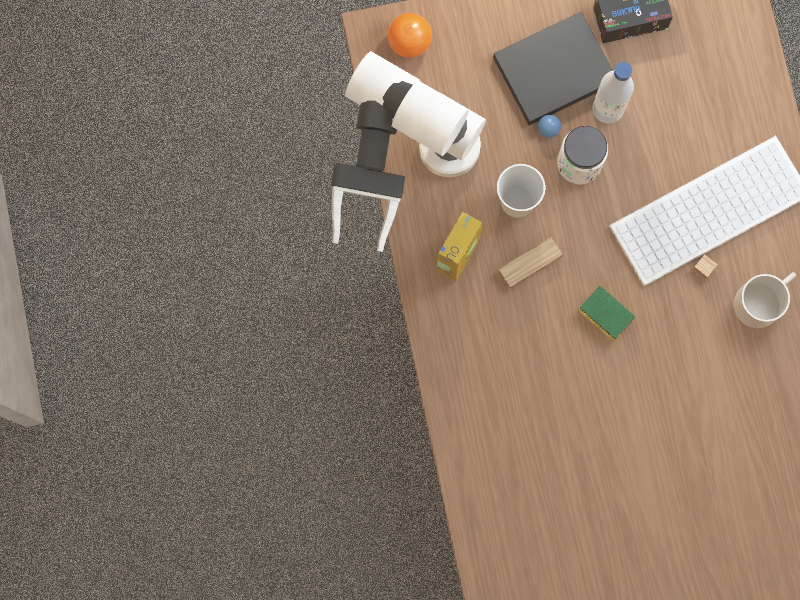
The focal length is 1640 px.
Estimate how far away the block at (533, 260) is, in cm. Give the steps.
Real span ≈ 11.9 cm
Opposite edges: (503, 279), (557, 246)
Span in the image = √((557 - 503)² + (279 - 246)²) = 63 px
Distance from the camera = focal length × real span / span in the image = 1640 × 11.9 / 63 = 309.8 cm
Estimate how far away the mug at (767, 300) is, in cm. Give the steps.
Real span ≈ 10.3 cm
Opposite edges: (734, 302), (789, 299)
Span in the image = √((789 - 734)² + (302 - 299)²) = 55 px
Distance from the camera = focal length × real span / span in the image = 1640 × 10.3 / 55 = 307.1 cm
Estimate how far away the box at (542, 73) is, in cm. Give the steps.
Real span ≈ 18.8 cm
Opposite edges: (510, 90), (599, 46)
Span in the image = √((599 - 510)² + (90 - 46)²) = 99 px
Distance from the camera = focal length × real span / span in the image = 1640 × 18.8 / 99 = 311.4 cm
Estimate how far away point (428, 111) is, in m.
2.611
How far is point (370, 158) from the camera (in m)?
2.680
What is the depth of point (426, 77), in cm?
310.7
